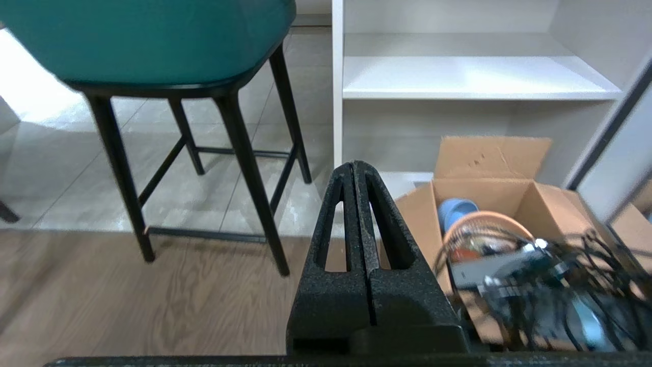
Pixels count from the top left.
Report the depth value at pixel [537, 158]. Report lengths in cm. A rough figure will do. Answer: I'd say 73 centimeters.
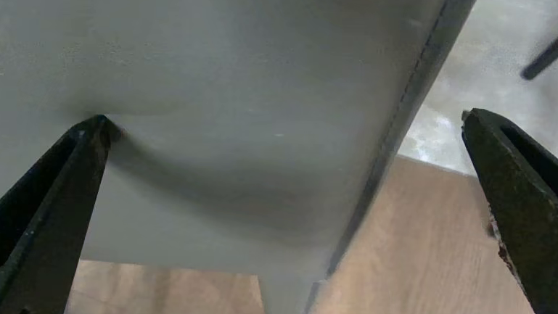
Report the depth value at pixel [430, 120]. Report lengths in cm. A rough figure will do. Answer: I'd say 94 centimeters.
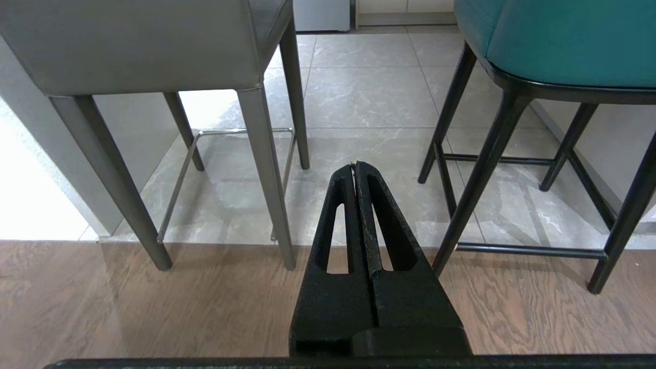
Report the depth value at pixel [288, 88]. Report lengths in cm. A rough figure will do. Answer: I'd say 93 centimeters.
